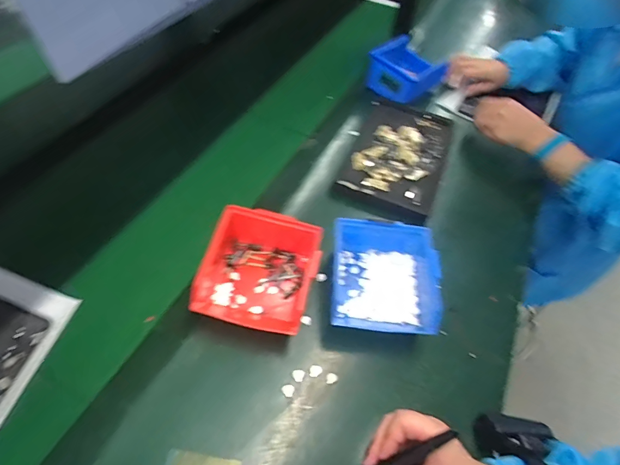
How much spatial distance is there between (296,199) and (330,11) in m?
0.67

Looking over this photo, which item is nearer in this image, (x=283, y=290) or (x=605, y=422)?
(x=283, y=290)

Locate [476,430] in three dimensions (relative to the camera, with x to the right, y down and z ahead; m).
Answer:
(0.174, 0.207, 0.403)

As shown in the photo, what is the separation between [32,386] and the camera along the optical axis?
0.41 m

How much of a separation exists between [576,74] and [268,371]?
67.4 cm

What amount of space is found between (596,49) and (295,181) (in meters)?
0.48

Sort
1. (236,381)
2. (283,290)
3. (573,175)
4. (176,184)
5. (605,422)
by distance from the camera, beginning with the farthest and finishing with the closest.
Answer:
(605,422), (176,184), (573,175), (283,290), (236,381)

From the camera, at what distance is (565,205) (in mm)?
573

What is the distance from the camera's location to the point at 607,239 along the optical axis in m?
0.53

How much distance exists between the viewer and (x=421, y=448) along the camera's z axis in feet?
1.10

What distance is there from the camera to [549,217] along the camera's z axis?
614mm

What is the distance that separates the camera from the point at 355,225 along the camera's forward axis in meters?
0.50

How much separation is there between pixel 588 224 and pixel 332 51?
51.0 centimetres

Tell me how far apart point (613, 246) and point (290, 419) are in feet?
1.62

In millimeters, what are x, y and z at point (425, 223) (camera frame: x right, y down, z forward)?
(171, -13, 570)

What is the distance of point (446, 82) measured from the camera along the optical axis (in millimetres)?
754

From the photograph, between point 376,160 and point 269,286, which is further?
point 376,160

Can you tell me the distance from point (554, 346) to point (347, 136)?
971 millimetres

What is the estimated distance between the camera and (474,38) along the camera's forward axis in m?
1.30

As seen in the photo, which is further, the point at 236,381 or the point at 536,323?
the point at 536,323

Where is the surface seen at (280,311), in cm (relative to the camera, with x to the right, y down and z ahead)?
(-3.6, 9.7, 47.5)

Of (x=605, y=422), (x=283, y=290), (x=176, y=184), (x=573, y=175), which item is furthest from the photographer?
(x=605, y=422)

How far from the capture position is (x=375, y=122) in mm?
697
